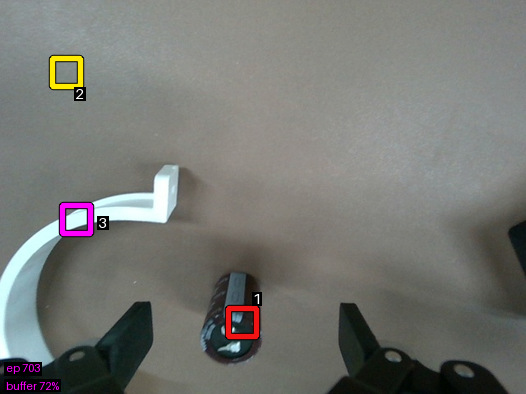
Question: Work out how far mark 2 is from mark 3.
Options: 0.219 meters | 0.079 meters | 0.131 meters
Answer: 0.079 meters

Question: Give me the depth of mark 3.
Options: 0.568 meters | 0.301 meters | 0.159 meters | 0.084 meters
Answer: 0.159 meters

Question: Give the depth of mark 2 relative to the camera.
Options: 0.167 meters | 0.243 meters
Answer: 0.167 meters

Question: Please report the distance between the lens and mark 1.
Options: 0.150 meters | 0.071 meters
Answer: 0.150 meters

